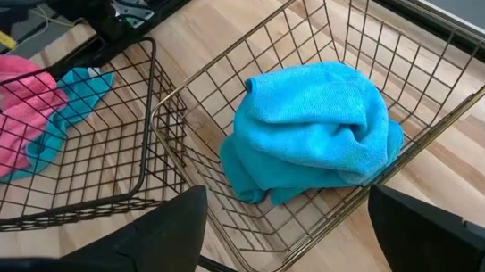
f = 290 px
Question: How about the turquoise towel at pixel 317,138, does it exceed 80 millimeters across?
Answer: yes

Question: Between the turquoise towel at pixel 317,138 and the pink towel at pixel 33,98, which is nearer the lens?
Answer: turquoise towel

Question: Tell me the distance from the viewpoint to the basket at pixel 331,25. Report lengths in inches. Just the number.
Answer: 18.4

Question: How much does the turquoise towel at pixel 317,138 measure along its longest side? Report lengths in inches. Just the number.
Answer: 7.8

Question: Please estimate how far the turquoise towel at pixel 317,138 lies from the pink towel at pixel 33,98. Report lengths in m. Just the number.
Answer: 0.498

